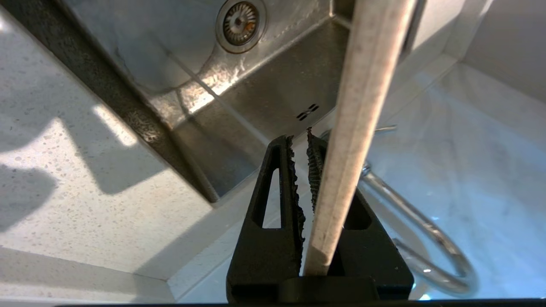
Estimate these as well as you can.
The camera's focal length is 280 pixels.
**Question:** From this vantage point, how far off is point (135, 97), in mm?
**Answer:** Relative to the camera, point (135, 97) sits at a depth of 480 millimetres.

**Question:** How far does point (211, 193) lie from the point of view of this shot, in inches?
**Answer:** Seen from the camera, point (211, 193) lies at a depth of 19.3 inches.

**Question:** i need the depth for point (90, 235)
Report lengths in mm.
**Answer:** Point (90, 235) appears at a camera distance of 323 millimetres.

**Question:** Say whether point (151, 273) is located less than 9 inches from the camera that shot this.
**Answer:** no

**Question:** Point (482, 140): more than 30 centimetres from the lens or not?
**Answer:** yes

